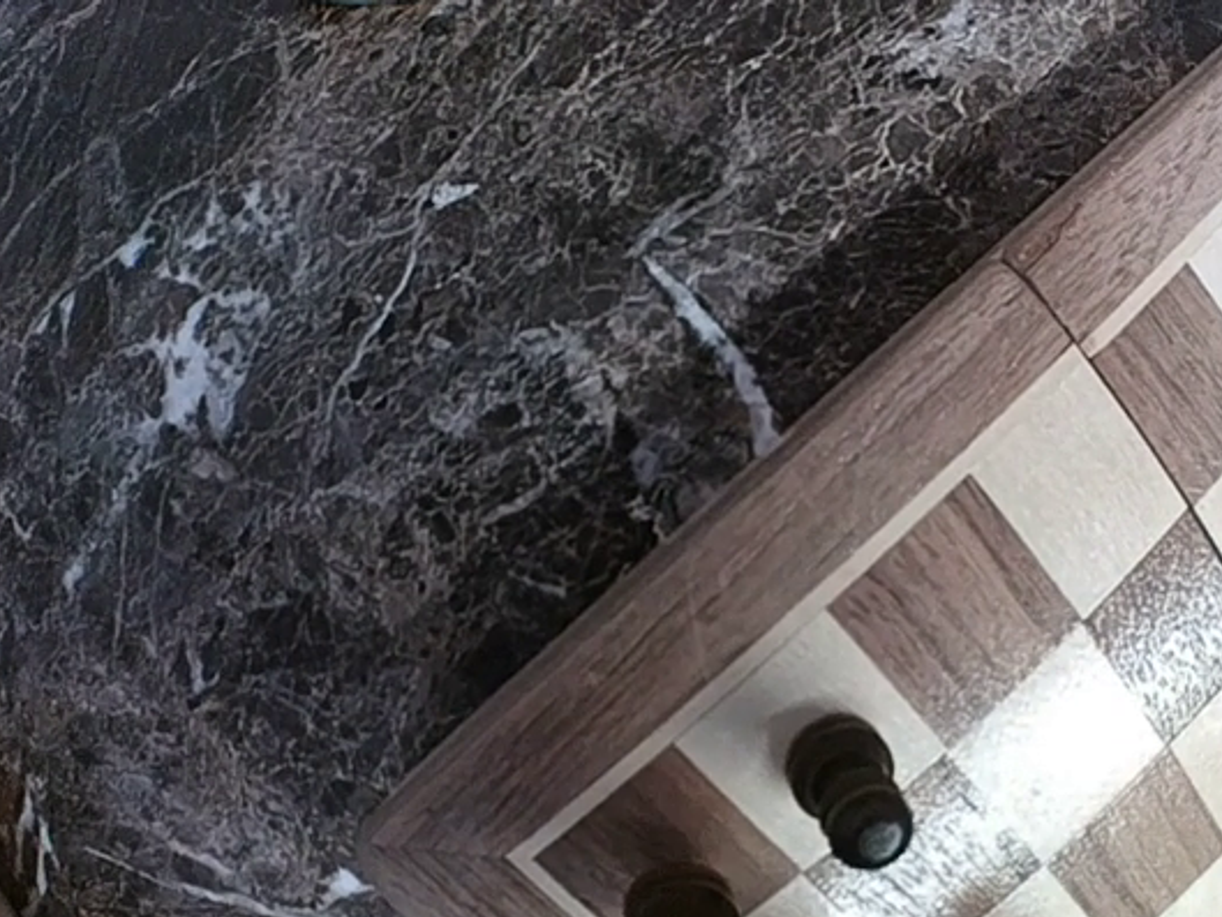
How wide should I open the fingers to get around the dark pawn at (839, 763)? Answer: ~1.2cm
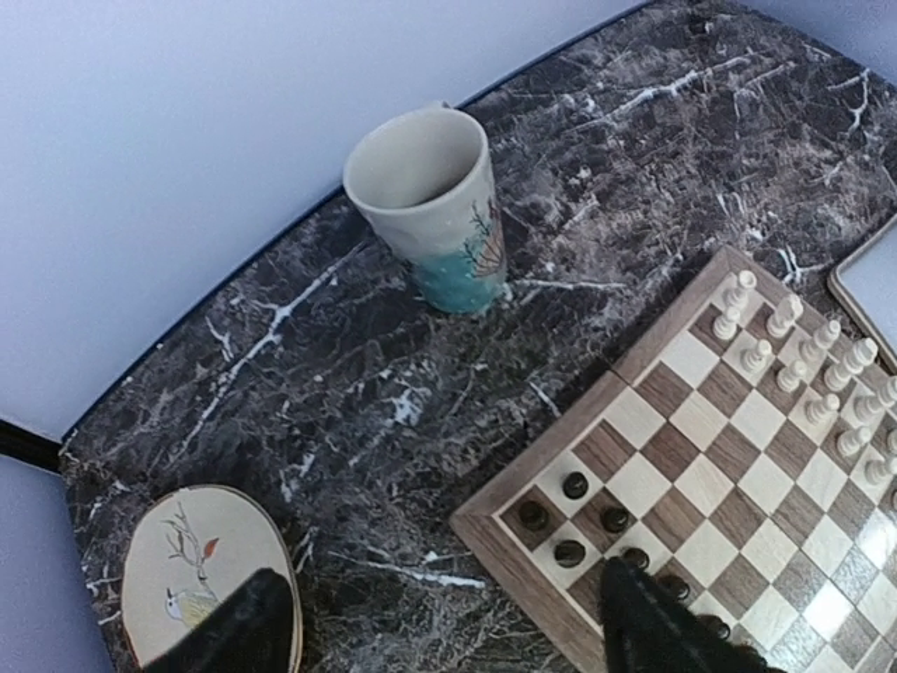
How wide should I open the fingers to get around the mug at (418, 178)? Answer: ~7.7cm
